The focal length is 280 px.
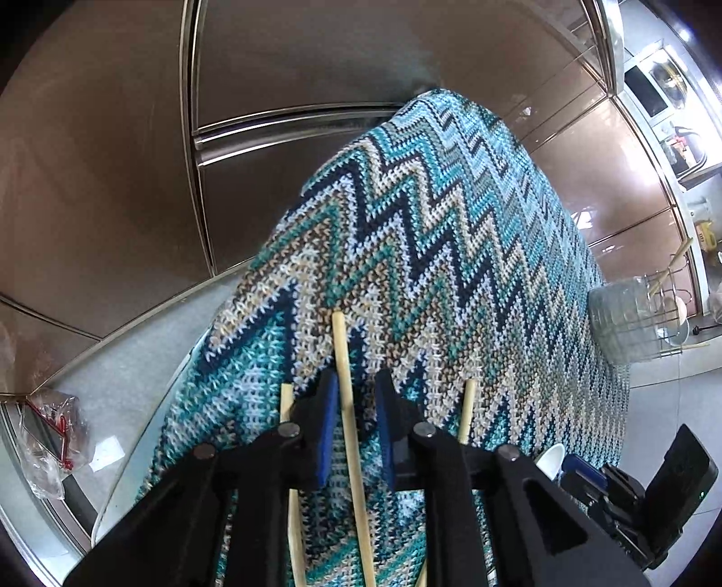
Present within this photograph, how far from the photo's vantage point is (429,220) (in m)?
0.17

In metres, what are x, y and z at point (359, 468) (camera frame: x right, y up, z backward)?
(0.001, -0.073, -0.108)

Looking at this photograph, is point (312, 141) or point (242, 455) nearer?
point (242, 455)

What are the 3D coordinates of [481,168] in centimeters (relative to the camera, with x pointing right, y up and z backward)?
(11.9, 13.0, -22.4)

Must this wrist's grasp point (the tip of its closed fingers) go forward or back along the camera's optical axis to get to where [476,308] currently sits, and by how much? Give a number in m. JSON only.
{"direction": "forward", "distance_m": 0.037}

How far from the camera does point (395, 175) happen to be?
0.538 ft

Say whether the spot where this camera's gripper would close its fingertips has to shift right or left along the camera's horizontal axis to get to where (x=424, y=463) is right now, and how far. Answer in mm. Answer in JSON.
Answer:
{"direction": "right", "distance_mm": 20}

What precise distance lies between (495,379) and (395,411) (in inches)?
4.18

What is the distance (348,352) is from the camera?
125 mm

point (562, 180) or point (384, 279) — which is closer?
point (384, 279)

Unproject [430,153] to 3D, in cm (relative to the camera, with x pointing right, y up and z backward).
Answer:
(5.7, 11.7, -18.8)

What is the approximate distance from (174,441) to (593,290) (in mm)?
441

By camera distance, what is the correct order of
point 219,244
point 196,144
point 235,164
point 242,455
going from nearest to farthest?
point 242,455
point 196,144
point 235,164
point 219,244

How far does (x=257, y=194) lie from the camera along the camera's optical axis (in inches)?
11.66

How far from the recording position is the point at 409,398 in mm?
132

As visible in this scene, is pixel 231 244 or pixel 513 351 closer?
pixel 513 351

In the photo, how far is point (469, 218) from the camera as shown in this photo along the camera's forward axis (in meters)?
0.19

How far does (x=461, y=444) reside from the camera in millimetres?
72

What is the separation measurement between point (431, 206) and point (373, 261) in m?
0.07

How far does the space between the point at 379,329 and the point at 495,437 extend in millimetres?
111

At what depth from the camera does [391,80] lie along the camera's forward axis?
0.685 feet

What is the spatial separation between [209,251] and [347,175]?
29.5cm

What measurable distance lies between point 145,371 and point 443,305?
0.57 metres

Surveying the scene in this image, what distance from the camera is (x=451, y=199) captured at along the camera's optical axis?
183 mm

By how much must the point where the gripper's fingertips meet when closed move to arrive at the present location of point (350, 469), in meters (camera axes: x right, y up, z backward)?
(-0.003, -0.038, 0.023)

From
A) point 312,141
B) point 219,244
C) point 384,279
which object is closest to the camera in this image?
point 384,279

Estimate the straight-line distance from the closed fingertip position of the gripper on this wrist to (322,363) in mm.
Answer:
22
